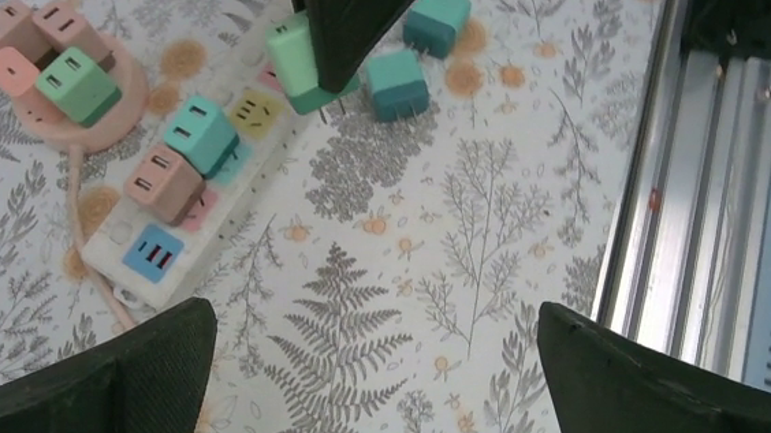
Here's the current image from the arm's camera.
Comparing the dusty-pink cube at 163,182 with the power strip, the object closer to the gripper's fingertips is the dusty-pink cube.
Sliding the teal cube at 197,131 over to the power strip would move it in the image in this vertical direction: down.
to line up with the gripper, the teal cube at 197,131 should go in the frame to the right.
